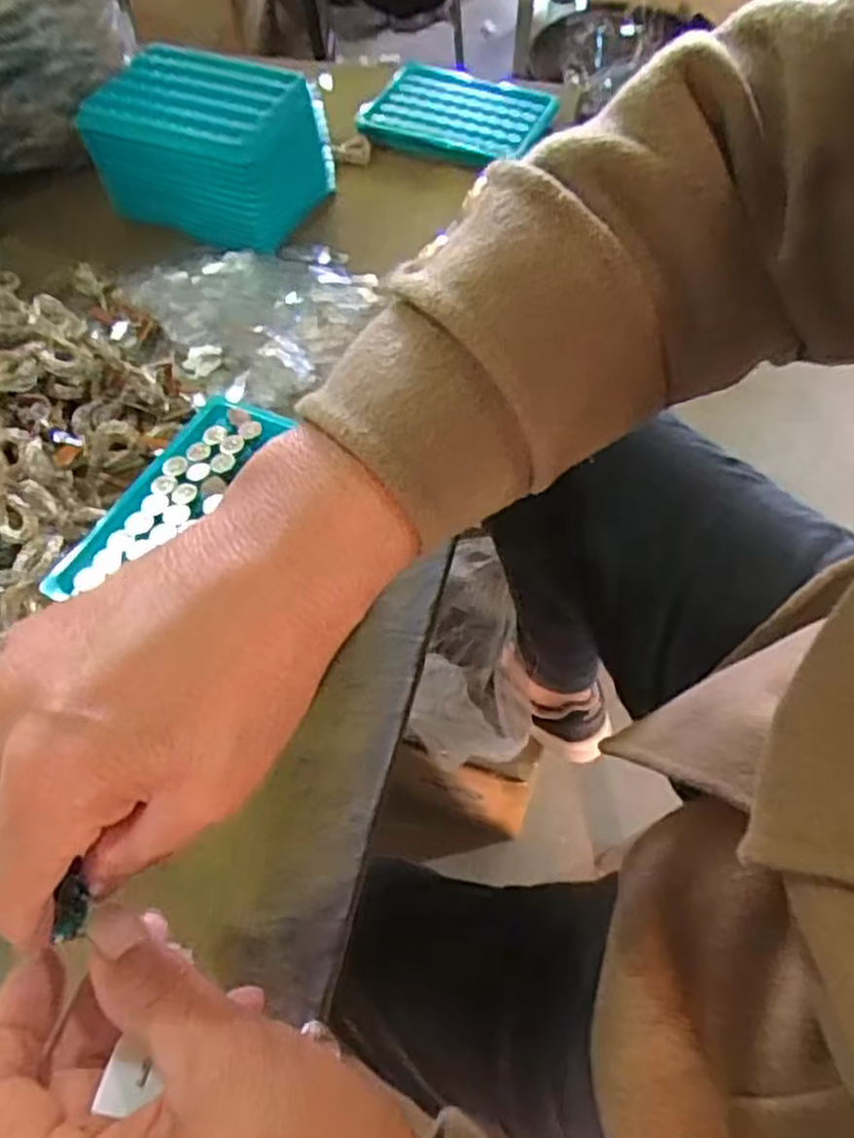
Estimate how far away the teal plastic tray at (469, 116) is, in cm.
59.1
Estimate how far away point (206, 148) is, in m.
0.473
